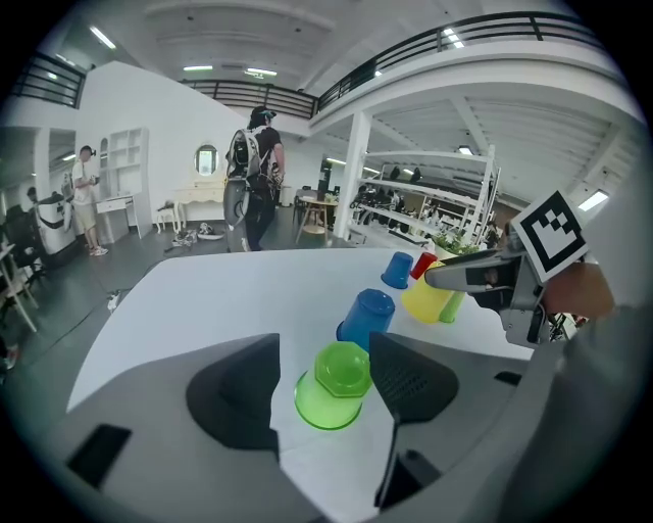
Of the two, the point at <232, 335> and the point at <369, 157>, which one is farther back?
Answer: The point at <369, 157>.
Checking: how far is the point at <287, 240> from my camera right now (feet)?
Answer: 8.5 feet.
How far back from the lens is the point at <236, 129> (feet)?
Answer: 7.2 feet.
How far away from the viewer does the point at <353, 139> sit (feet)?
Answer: 7.6 feet.
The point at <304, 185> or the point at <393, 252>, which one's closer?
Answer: The point at <393, 252>.
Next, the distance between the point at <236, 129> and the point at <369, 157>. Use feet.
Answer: 8.4 feet.
